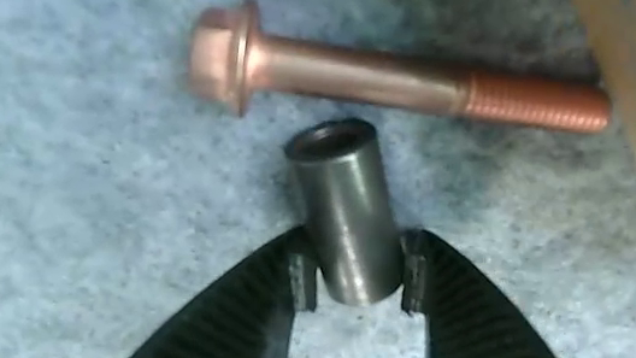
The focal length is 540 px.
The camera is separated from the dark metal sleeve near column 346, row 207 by 99 millimeters.
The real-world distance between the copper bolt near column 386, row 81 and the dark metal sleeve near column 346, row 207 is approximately 24 millimeters.
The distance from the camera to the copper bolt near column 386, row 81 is 94 millimeters.
